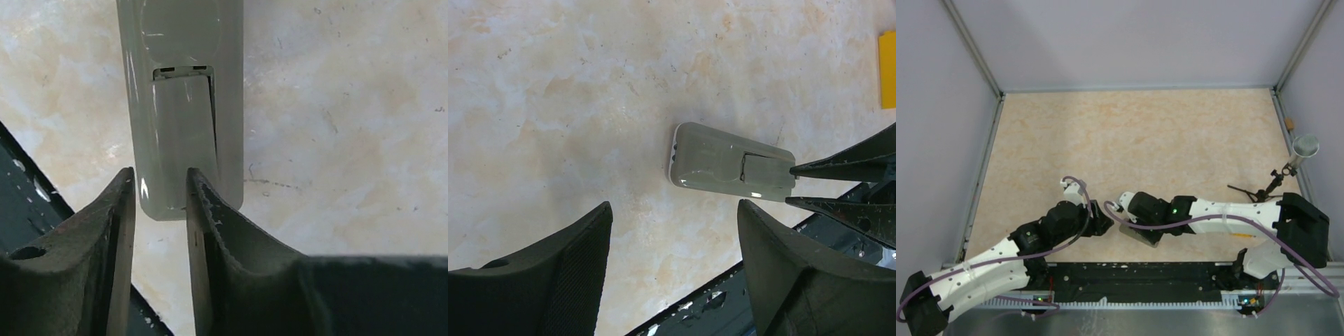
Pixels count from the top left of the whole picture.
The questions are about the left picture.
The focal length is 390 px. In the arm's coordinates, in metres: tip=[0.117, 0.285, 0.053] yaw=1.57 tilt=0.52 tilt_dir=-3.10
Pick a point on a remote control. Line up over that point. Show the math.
Remote control: at (179, 55)
Going straight down, the gripper lands at: (163, 157)
Gap right in the image: about 0.006 m
Gap up in the image: about 0.042 m
Image right, in the arm's axes = (cos(yaw), sin(yaw)) = (cos(1.57), sin(1.57)) = (0.001, 1.000)
Image up, in the arm's axes = (-sin(yaw), cos(yaw)) = (-1.000, 0.001)
Move = gap right * image right + gap up * image up = 0.006 * (0.001, 1.000) + 0.042 * (-1.000, 0.001) = (-0.042, 0.006) m
Target = tip + move = (0.117, 0.285) + (-0.042, 0.006) = (0.075, 0.291) m
Distance to move = sqrt((-0.042)^2 + 0.006^2) = 0.042 m
Lined up already (within 0.02 m)? 0.042 >= 0.02, so no
